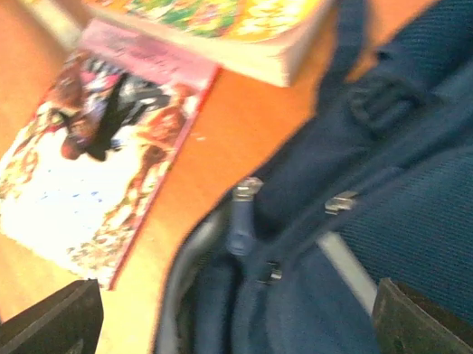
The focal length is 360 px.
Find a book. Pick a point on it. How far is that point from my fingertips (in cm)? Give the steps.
Where the fingertips would meet: pixel (236, 301), depth ~ 9.5 cm
Book: pixel (74, 190), depth ~ 28.1 cm
Ahead = object depth - fingertip depth = 28.1 - 9.5 = 18.6 cm
Right of the fingertips ~ -12.7 cm
Down from the fingertips ~ -2.2 cm
Straight-line distance = sqrt(ahead**2 + right**2 + down**2) = sqrt(18.6**2 + (-12.7)**2 + (-2.2)**2) = 22.6 cm
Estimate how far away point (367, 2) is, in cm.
27.8
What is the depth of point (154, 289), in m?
0.25
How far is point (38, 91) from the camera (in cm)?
32.8
